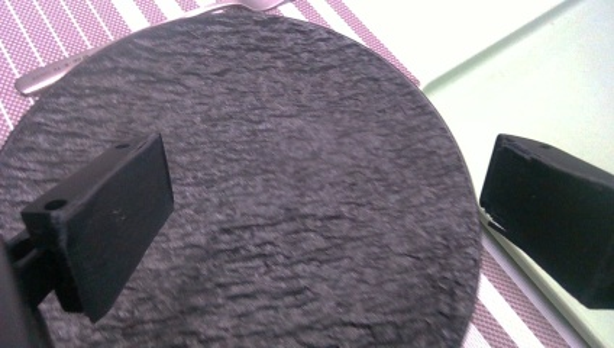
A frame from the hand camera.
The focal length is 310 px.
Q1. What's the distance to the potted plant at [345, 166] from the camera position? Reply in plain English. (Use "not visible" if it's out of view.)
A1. not visible

Q2. Depth of the surface at [26, 116] from the viewer? Reply in plain English.
A2. Roughly 132 mm from the viewpoint.

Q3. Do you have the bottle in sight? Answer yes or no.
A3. no

Q4. silver utensil visible? Answer yes or no.
A4. yes

Q5. depth of the surface at [57, 118]
Reply in plain English.
A5. 137 mm.

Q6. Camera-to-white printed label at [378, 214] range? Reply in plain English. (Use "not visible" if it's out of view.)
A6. not visible

